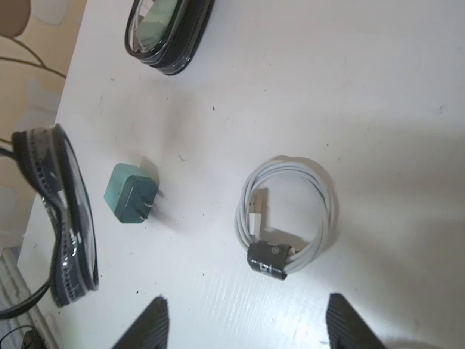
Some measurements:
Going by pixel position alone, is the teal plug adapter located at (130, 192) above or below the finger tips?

above

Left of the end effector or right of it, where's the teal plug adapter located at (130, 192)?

left

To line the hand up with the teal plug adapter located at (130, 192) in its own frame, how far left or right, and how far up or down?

left 10.3 centimetres; down 3.2 centimetres

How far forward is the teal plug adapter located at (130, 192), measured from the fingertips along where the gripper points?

~13.1 centimetres

